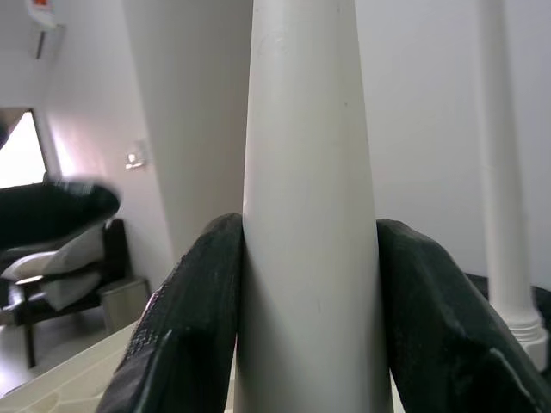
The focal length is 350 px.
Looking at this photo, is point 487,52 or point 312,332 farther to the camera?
point 487,52

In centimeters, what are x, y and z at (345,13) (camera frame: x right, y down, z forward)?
(1.8, -4.9, 9.1)

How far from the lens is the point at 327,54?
8.4cm

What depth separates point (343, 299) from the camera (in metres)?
0.071

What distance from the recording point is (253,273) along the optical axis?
7.7 centimetres

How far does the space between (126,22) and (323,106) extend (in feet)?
3.446

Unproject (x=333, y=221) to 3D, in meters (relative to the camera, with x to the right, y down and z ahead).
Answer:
(0.012, 0.004, 0.075)

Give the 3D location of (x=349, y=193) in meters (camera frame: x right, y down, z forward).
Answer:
(0.016, -0.002, 0.078)

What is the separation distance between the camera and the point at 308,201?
0.249ft

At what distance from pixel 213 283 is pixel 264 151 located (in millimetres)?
35

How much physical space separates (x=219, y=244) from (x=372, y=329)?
0.119ft

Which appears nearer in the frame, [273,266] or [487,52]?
[273,266]

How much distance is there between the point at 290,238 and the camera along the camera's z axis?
75mm

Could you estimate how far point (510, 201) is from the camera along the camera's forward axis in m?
0.323

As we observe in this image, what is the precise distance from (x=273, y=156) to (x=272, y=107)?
1.2 cm

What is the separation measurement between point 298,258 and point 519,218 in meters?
0.337

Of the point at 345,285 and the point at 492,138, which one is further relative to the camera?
the point at 492,138

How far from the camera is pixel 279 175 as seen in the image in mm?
80

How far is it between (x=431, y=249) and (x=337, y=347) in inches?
1.06

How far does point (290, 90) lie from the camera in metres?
0.083

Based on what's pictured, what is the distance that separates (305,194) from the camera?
3.01 inches
